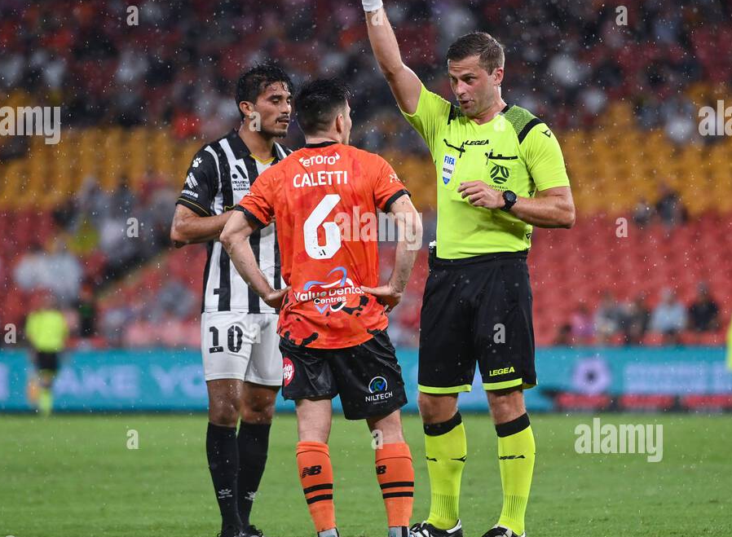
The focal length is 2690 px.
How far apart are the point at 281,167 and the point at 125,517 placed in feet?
14.3

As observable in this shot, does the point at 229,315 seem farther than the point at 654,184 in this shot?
No

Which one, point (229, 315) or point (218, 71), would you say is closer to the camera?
point (229, 315)

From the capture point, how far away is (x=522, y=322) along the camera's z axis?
1277cm

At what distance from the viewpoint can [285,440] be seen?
27099 mm

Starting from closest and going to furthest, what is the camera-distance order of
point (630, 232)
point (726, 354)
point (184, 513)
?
point (184, 513), point (726, 354), point (630, 232)

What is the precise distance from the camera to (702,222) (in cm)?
4198

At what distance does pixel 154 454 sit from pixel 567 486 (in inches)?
262

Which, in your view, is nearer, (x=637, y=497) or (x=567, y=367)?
(x=637, y=497)

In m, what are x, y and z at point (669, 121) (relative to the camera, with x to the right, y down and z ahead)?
(5.03, -2.43, 44.51)

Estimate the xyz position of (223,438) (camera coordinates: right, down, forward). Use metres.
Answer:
(-0.75, 0.89, 14.08)

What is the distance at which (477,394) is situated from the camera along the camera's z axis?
34.1 meters

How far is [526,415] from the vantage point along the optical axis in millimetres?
13099

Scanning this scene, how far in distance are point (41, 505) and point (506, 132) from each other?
566 cm

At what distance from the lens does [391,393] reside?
12258 mm

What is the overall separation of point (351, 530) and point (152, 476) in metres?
6.48

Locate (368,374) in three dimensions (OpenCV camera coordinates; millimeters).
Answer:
(9, 482, 12227)

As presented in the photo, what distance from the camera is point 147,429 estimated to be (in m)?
30.1

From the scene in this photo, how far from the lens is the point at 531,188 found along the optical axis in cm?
1321

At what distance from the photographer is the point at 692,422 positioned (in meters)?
29.7

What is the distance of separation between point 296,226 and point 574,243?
3071 cm

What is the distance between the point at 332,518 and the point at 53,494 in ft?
22.3

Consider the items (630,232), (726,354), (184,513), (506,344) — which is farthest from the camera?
(630,232)
